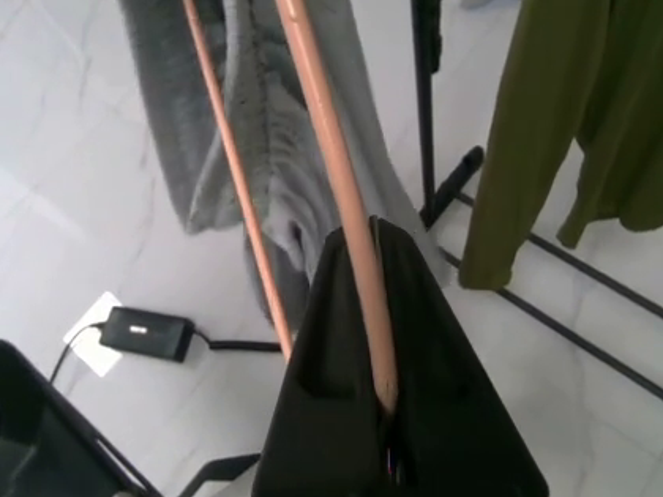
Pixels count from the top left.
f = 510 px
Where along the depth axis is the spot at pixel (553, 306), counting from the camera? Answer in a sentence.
The spot at pixel (553, 306) is at a depth of 1.07 m.
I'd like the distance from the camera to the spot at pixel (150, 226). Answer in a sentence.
The camera is separated from the spot at pixel (150, 226) by 1.31 m.
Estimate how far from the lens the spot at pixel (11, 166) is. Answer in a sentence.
The image puts the spot at pixel (11, 166) at a depth of 1.47 m.
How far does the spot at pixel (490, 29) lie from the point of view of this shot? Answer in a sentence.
The camera depth at the spot at pixel (490, 29) is 1.40 m.
